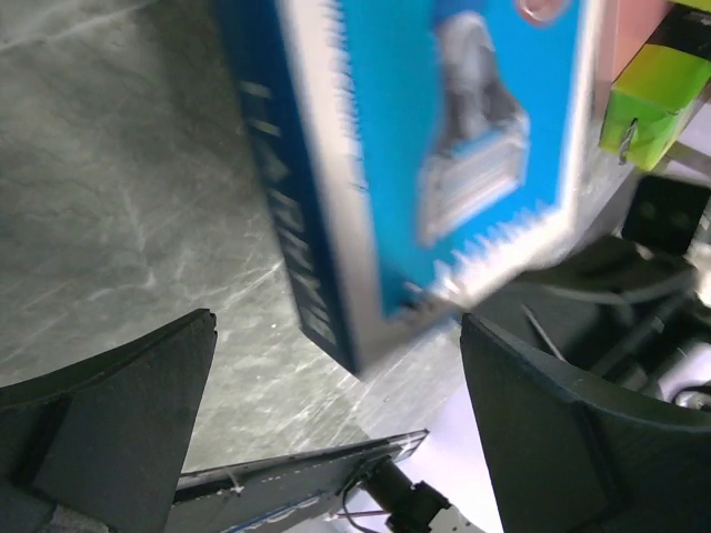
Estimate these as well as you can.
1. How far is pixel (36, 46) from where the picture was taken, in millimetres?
Roughly 103 millimetres from the viewpoint.
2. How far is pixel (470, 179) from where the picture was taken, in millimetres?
Roughly 126 millimetres from the viewpoint.
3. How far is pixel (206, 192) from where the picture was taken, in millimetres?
Roughly 164 millimetres from the viewpoint.
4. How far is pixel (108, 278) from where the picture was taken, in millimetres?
Roughly 155 millimetres from the viewpoint.
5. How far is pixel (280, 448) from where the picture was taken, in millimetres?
Roughly 377 millimetres from the viewpoint.
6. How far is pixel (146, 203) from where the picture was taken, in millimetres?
Roughly 148 millimetres from the viewpoint.
